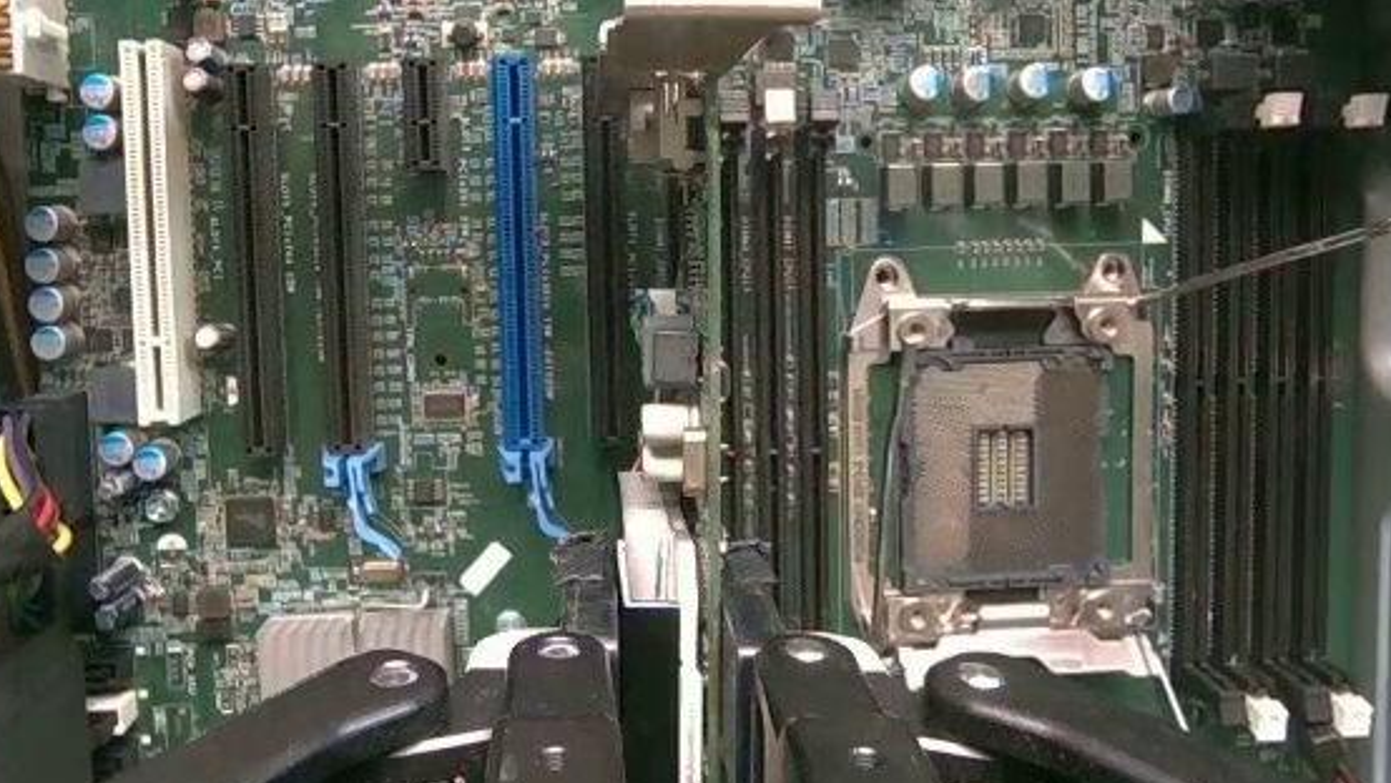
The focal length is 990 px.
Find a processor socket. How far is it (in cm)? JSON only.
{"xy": [1008, 465], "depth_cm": 24.0}
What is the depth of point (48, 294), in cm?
22.3
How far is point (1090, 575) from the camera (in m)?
0.239
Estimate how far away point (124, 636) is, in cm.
23.4
